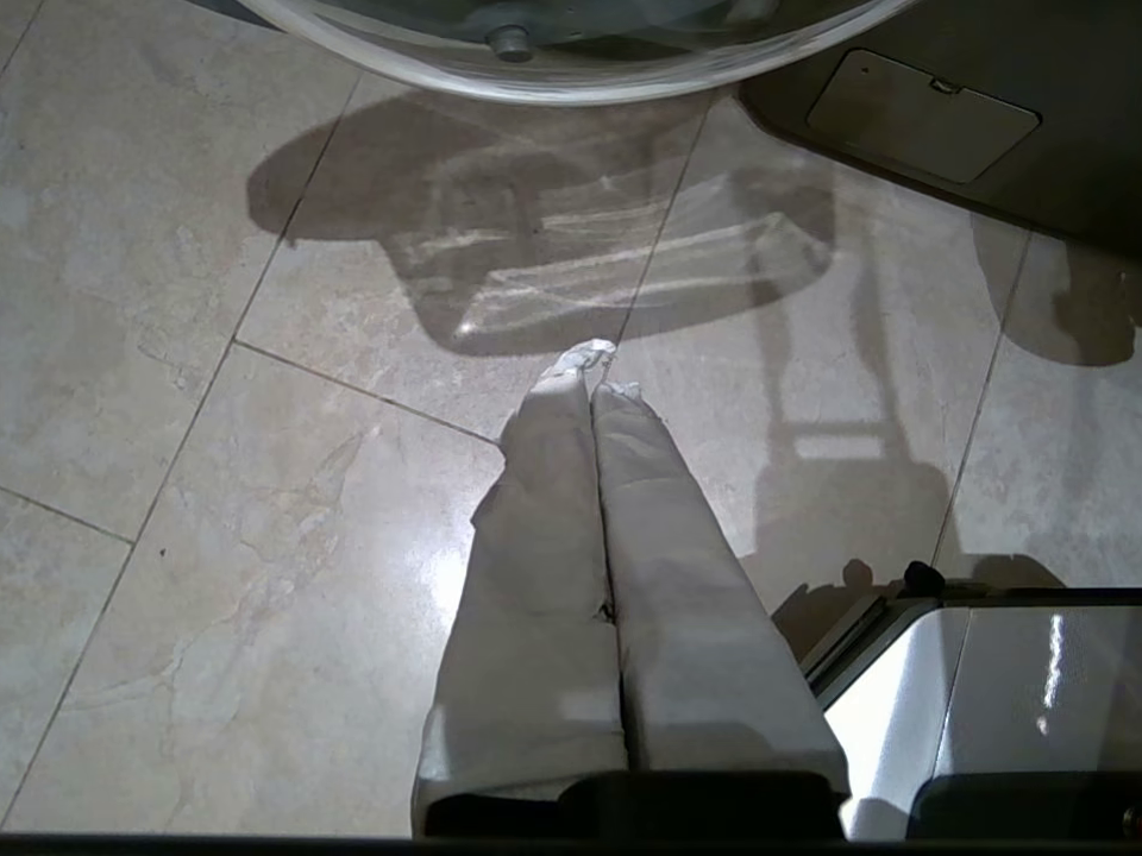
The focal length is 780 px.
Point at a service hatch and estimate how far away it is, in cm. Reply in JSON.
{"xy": [922, 114], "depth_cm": 65.2}
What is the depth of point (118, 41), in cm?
77.8
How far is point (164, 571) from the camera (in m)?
0.690
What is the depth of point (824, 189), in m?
0.752
